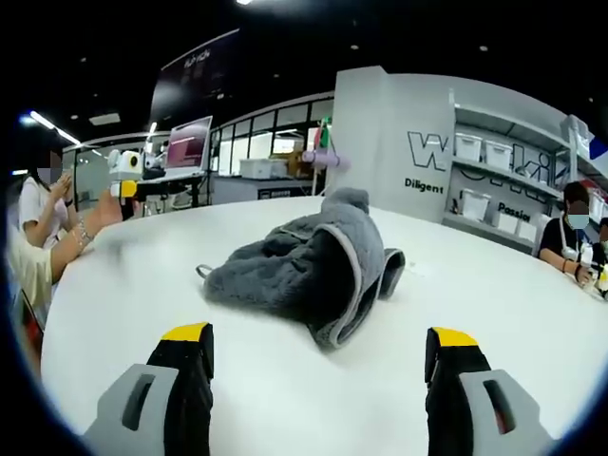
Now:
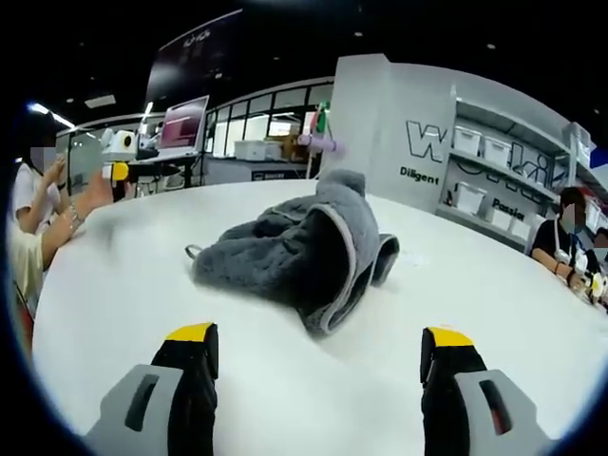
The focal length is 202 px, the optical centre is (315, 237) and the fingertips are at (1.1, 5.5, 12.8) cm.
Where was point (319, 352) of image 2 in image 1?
[328, 365]
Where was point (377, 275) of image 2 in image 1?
[384, 289]
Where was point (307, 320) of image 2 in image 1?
[317, 335]
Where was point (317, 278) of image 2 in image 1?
[325, 295]
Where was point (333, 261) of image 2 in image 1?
[340, 278]
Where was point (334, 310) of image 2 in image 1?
[342, 325]
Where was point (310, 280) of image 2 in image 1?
[318, 297]
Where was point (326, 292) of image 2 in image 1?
[333, 308]
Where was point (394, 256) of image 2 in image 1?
[401, 269]
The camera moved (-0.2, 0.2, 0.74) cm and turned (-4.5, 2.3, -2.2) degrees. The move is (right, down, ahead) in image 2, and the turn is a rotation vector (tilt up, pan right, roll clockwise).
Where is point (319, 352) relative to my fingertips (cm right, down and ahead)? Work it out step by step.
In image 1: (328, 365)
Lens distortion: too large to triangulate
Depth ~ 14.6 cm
Right of the camera ~ 0.4 cm
Down from the camera ~ 9.5 cm
From the fingertips = (right, down, depth) - fingertips = (0.4, 9.5, 14.6) - (1.1, 5.5, 12.8) = (-0.7, 4.0, 1.8) cm
Between the fingers? no
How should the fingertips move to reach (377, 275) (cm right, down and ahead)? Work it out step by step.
In image 1: (384, 289)
Lens distortion: small
Without the rotation = (384, 289) rotated by (4.5, -2.3, 2.2) degrees = (372, 274)
Disparity in x = 372 - 377 = -5 px, too small to triangulate
Depth ~ 25.0 cm
Right of the camera ~ 8.1 cm
Down from the camera ~ 5.0 cm
From the fingertips = (right, down, depth) - fingertips = (8.1, 5.0, 25.0) - (1.1, 5.5, 12.8) = (7.0, -0.5, 12.2) cm
Between the fingers? no
